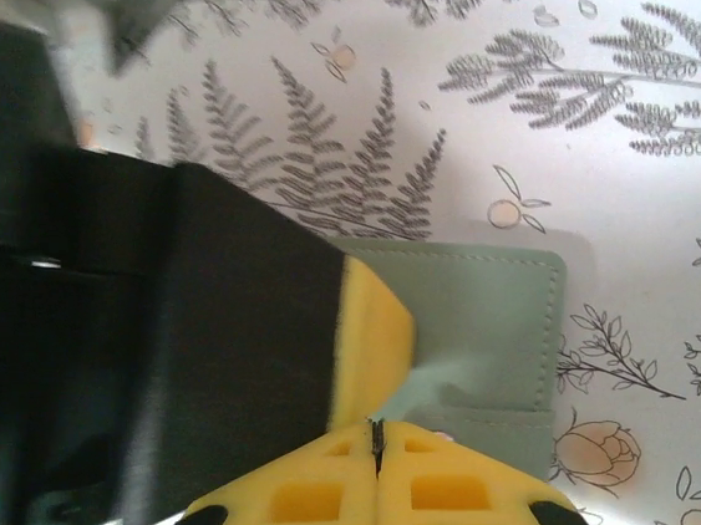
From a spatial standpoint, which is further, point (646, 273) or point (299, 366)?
point (646, 273)

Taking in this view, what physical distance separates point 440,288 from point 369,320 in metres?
0.043

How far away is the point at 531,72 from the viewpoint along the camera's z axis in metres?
0.130

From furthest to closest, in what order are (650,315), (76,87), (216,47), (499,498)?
(76,87) → (216,47) → (650,315) → (499,498)

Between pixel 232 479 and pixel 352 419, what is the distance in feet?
0.080

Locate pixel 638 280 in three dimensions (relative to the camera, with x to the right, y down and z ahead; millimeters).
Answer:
(71, 4, 116)

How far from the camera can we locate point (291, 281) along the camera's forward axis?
8.6 cm

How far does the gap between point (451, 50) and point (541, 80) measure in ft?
0.092

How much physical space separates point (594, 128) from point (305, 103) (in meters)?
0.089

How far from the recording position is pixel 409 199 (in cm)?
14.4

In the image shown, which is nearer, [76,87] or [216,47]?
[216,47]

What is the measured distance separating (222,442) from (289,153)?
0.107 m

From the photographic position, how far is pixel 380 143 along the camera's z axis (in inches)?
5.88

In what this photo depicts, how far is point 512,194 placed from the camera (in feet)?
0.429

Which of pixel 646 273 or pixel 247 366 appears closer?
pixel 247 366

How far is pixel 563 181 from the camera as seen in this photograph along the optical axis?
0.125m

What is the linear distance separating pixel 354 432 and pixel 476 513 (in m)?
0.029

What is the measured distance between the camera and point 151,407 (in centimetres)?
7.5

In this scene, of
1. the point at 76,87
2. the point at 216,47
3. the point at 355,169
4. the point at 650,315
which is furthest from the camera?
the point at 76,87

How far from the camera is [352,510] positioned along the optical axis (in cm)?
6.1

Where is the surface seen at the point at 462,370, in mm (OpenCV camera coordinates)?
(30, 29, 130)

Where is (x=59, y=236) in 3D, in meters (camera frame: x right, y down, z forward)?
(-0.041, -0.004, 0.070)

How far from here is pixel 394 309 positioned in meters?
0.112
